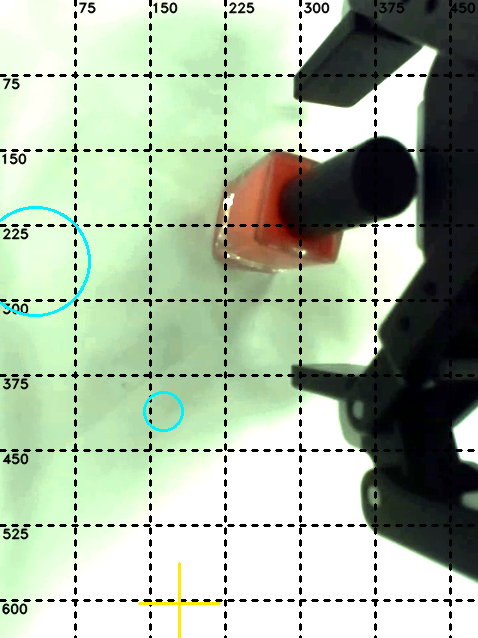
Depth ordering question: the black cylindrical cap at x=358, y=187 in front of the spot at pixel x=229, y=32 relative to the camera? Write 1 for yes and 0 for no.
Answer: 1
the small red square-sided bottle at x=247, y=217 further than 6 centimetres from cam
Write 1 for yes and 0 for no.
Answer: 1
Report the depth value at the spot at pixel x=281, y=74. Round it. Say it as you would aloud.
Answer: Eighteen centimetres.
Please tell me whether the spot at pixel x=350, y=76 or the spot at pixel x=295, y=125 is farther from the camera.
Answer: The spot at pixel x=295, y=125.
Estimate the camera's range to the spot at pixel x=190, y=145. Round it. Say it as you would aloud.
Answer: Seventeen centimetres.
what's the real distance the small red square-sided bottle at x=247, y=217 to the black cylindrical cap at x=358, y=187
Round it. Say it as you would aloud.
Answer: Four centimetres.
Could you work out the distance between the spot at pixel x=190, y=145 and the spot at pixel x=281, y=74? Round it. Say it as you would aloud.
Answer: Four centimetres.
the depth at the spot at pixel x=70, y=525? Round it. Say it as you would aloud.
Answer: Sixteen centimetres.
